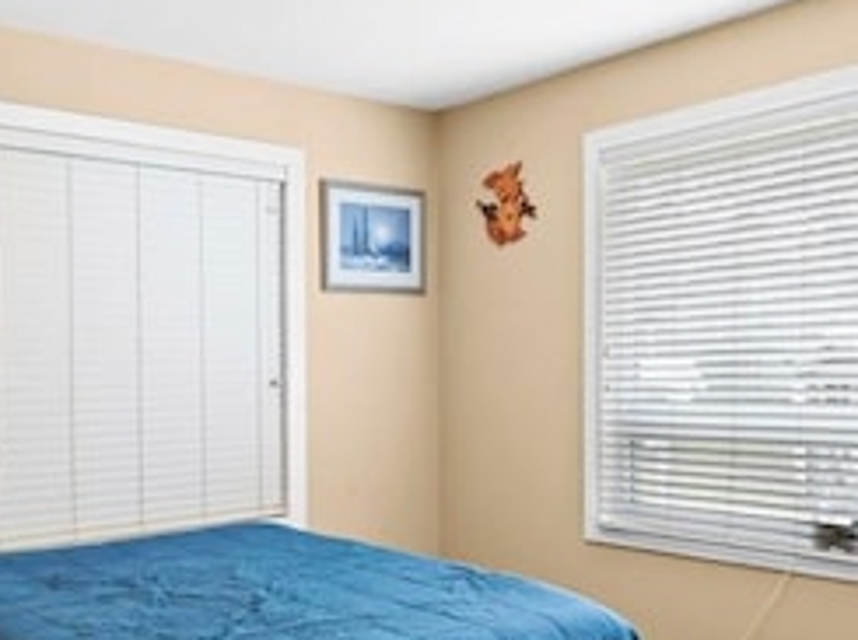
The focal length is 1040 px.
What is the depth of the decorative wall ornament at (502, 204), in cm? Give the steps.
Edge pixels: (494, 168), (519, 243)
True span ≈ 34.7 cm
Span in the image = √((519 − 494)² + (243 − 168)²) = 79 px
Distance from the camera = focal length × true span / span in the image = 1040 × 34.7 / 79 = 456.8 cm
